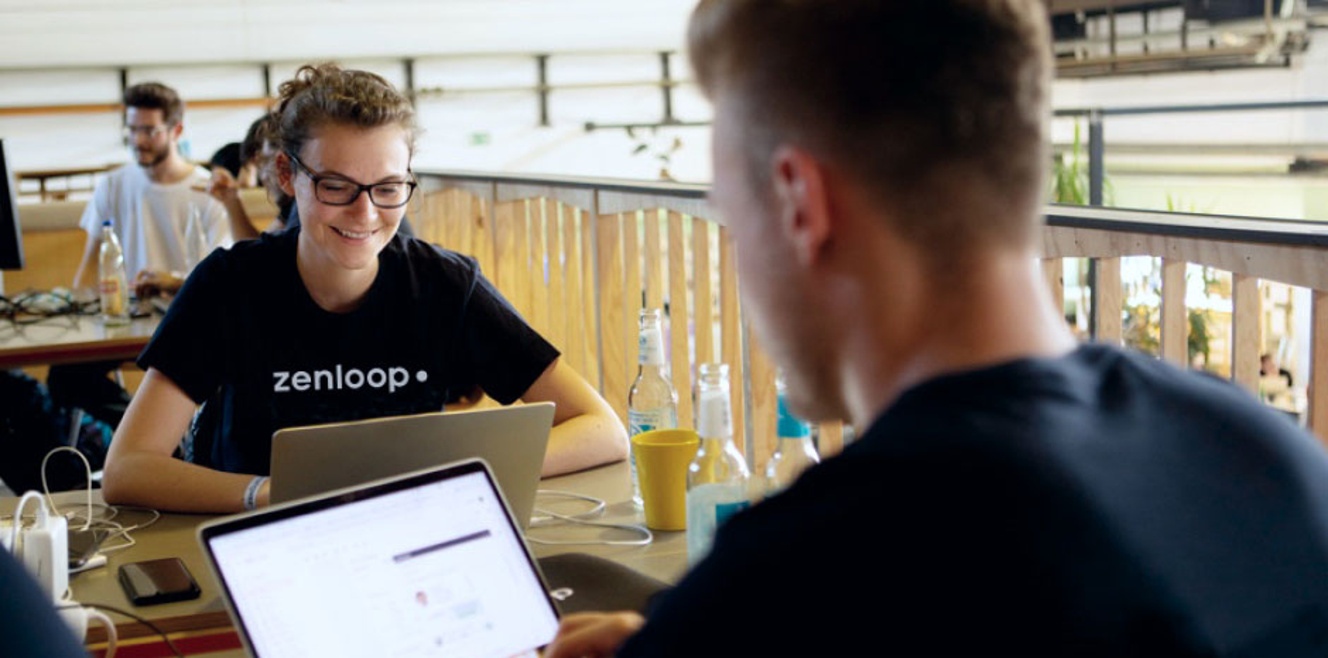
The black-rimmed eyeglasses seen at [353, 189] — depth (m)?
It's 2.4 m away.
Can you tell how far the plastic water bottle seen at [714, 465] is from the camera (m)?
Maybe 1.9 m.
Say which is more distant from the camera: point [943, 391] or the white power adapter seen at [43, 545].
The white power adapter seen at [43, 545], it's more distant.
